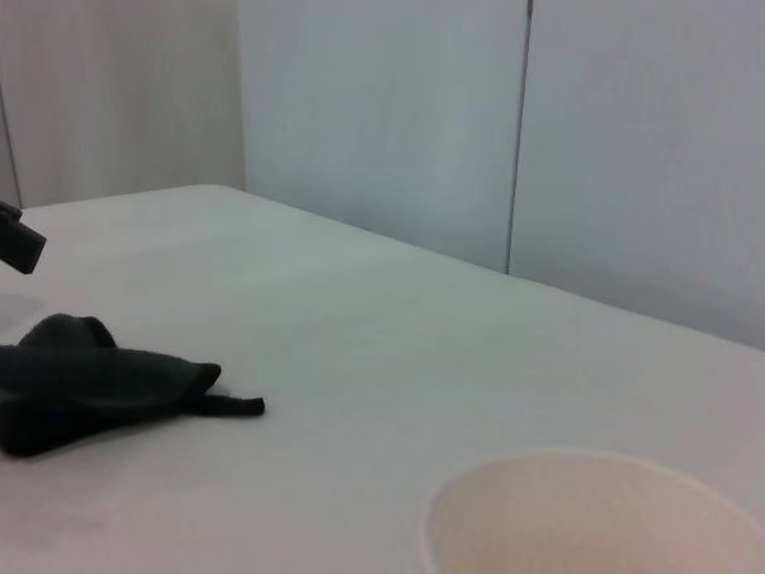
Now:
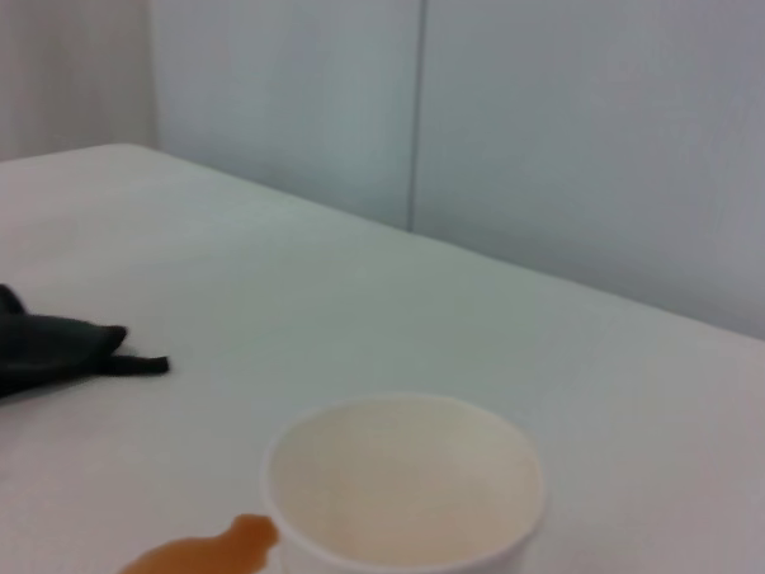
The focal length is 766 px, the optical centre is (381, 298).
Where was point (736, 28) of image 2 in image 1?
out of view
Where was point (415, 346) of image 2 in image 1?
[532, 395]
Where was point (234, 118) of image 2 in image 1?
[323, 159]
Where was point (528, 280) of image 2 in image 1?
[650, 327]
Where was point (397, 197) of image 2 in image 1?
[496, 238]
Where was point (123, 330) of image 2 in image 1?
[217, 368]
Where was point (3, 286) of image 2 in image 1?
[92, 319]
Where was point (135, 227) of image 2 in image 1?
[224, 265]
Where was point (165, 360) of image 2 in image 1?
[261, 401]
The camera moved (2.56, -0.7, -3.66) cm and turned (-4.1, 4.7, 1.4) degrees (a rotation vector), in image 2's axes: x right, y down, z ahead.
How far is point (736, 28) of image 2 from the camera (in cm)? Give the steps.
Match in image 1: out of view, so can't triangulate
Estimated depth ≈ 43.9 cm
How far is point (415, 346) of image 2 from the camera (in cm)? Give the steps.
Match in image 1: (532, 395)
Lens distortion: small
With the camera's turn undone = (532, 395) rotated by (4.1, -4.7, -1.4) degrees = (468, 336)
Disparity in x = 468 − 415 = 53 px
Pixels from centre = 468 − 381 = 87 px
Depth = (focal length × move right − pixels from centre × move ahead) / disparity = (766 × 2.56 − 87 × (-3.66)) / 53 = (1960.96 − (-318.42)) / 53 = 2279.38 / 53 = 43.0 cm
